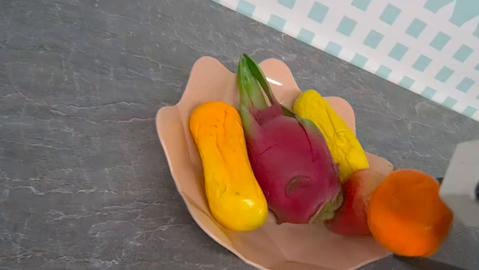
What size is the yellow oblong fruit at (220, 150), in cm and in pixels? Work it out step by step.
Real size ≈ 11.5 cm
Endpoints: (206, 103), (246, 230)
Size in the image = √((246 − 206)² + (230 − 103)²) = 133 px
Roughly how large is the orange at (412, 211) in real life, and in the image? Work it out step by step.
Real size ≈ 5.6 cm
Endpoints: (392, 251), (430, 176)
Size in the image = √((430 − 392)² + (251 − 176)²) = 84 px
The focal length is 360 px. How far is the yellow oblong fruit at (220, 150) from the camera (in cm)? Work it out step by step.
Distance = focal length × real size / size in the image = 360 × 11.5 / 133 = 31.1 cm
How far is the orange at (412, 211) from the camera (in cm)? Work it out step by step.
Distance = focal length × real size / size in the image = 360 × 5.6 / 84 = 24.0 cm
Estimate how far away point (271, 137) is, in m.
0.33
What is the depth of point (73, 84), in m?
0.36
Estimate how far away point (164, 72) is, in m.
0.43
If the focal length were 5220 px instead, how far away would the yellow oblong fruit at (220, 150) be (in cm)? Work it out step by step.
Distance = focal length × real size / size in the image = 5220 × 11.5 / 133 = 451.4 cm
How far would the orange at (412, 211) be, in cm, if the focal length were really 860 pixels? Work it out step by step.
Distance = focal length × real size / size in the image = 860 × 5.6 / 84 = 57.3 cm
